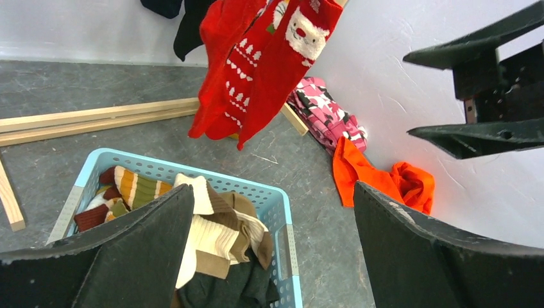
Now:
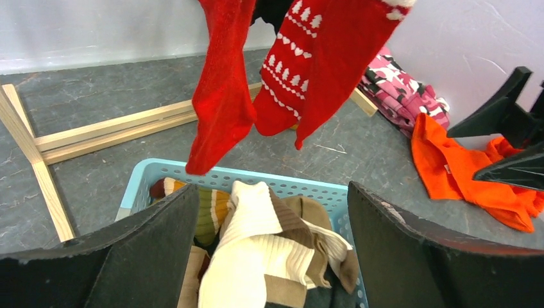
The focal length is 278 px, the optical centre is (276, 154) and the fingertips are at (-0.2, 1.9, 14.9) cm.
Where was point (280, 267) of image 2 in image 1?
[210, 245]
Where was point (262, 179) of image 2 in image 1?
[201, 174]
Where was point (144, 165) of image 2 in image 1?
[97, 154]
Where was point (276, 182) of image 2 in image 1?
[214, 178]
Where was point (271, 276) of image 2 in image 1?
[202, 251]
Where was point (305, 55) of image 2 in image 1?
[248, 79]
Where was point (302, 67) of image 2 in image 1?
[245, 88]
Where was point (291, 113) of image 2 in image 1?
[235, 122]
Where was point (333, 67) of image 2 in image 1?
[268, 91]
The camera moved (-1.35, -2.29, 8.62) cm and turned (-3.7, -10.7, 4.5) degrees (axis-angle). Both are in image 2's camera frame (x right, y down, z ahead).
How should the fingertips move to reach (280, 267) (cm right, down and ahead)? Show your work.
Match in image 1: (210, 245)
Lens distortion: small
With the camera's turn undone = (210, 245) rotated by (3.7, 10.7, -4.5) degrees = (270, 226)
Shift in y = 226 - 267 = -41 px
Pixels from centre = 226 - 154 = 72 px
Depth = (focal length * move down - pixels from centre * move ahead) / shift = (278 * (-2.29) - 72 * 8.62) / (-41) = (-636.62 - 620.64) / (-41) = -1257.26 / (-41) = 30.7 cm
Right of the camera = (x - centre x) * depth / focal length = (280 - 276) * 30.7 / 278 = 0.4 cm
Down from the camera = (y - centre y) * depth / focal length = (267 - 154) * 30.7 / 278 = 12.5 cm
Offset = (right, down, depth) - fingertips = (0.4, 12.5, 30.7) - (-0.2, 1.9, 14.9) = (0.6, 10.6, 15.8) cm
Would closing now pinch that exact spot? no
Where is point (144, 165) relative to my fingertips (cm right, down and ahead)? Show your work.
Match in image 1: (97, 154)
Lens distortion: small
With the camera's turn undone = (97, 154) rotated by (3.7, 10.7, -4.5) degrees = (163, 148)
Shift in x = 163 - 144 = 19 px
Pixels from centre = 163 - 276 = -113 px
Depth = (focal length * move right - pixels from centre * move ahead) / shift = (278 * (-1.35) - (-113) * 8.62) / 19 = (-375.3 - (-974.06)) / 19 = 598.76 / 19 = 31.5 cm
Right of the camera ~ -15.1 cm
Down from the camera ~ 1.3 cm
Offset = (right, down, depth) - fingertips = (-15.1, 1.3, 31.5) - (-0.2, 1.9, 14.9) = (-14.9, -0.6, 16.6) cm
Would closing now pinch that exact spot? no
